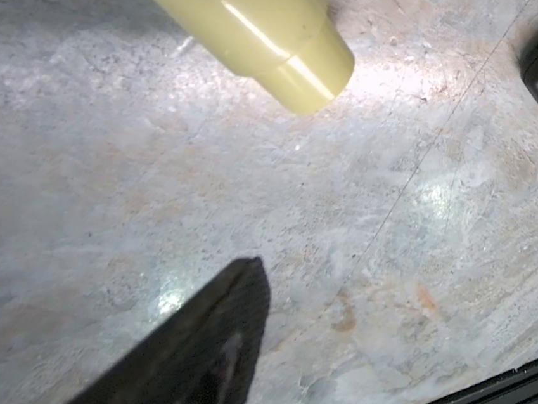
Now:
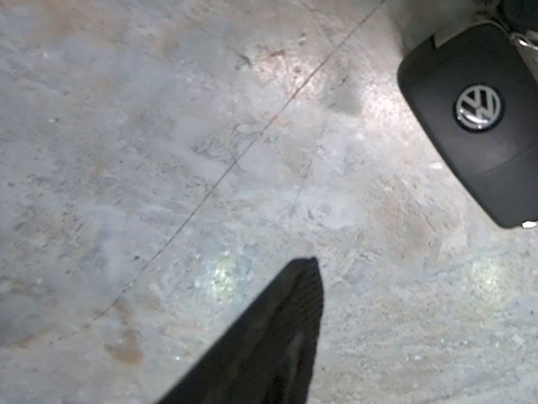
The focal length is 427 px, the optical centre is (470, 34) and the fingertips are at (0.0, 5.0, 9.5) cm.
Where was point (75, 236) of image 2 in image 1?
[313, 258]
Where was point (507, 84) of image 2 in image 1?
out of view
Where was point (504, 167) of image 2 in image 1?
out of view
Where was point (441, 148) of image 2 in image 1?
out of view
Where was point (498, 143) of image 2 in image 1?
out of view
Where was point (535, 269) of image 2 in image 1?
out of view
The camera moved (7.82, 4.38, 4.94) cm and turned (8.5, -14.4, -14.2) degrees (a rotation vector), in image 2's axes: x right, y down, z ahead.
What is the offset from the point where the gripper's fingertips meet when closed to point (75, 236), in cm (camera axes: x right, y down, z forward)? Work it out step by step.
In image 1: (313, 258)
Lens distortion: small
With the camera's turn undone = (313, 258) rotated by (-8.5, 14.4, 14.2) degrees = (361, 290)
Parallax in x = 361 - 75 = 286 px
Pixels from centre = 361 - 470 = -109 px
Depth = (focal length * move right - pixels from centre * move ahead) / parallax = (427 * 7.82 - (-109) * 4.94) / 286 = (3339.14 - (-538.46)) / 286 = 3877.6 / 286 = 13.6 cm
Right of the camera: about -12.6 cm
Down from the camera: about 6.0 cm
From the fingertips = (right, down, depth) - fingertips = (-12.6, 6.0, 13.6) - (0.0, 5.0, 9.5) = (-12.6, 1.0, 4.1) cm
Between the fingers? no
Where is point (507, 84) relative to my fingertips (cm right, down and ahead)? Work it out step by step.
In image 1: out of view, so can't triangulate
Estimated depth: about 11.4 cm
Right of the camera = (x - centre x) * depth / focal length = (507 - 470) * 11.4 / 427 = 1.0 cm
Down from the camera = (y - centre y) * depth / focal length = (84 - 34) * 11.4 / 427 = 1.3 cm
From the fingertips = (right, down, depth) - fingertips = (1.0, 1.3, 11.4) - (0.0, 5.0, 9.5) = (1.0, -3.7, 1.9) cm
Between the fingers? no
